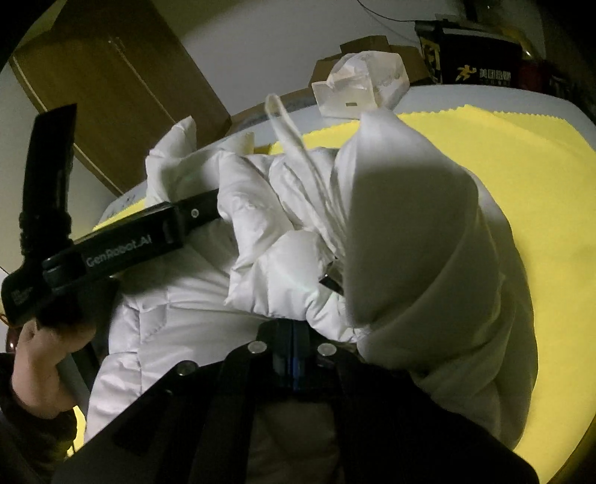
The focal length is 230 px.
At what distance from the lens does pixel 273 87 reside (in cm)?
132.7

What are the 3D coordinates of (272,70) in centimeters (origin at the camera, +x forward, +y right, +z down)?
(120.5, -17.3, -123.9)

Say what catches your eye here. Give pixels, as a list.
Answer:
- jacket (406, 238)
- wooden wardrobe (112, 89)

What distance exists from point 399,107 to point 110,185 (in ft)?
3.33

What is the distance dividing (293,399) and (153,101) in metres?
1.38

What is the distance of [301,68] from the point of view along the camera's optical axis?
116.9 cm

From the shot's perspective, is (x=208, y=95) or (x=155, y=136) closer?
(x=155, y=136)

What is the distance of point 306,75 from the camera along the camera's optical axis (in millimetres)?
1209

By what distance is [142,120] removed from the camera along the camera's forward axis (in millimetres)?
803

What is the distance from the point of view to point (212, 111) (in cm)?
131.7

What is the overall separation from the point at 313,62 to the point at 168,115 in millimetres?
959

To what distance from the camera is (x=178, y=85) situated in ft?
3.25

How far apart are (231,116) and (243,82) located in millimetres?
314

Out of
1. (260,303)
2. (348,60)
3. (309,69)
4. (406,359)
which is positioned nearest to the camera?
(406,359)

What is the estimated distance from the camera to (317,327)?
0.308 ft

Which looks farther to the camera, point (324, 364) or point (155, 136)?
point (155, 136)

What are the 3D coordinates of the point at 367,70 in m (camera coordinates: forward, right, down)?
(0.218, 0.091, -0.234)

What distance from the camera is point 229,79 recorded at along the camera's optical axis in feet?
4.21
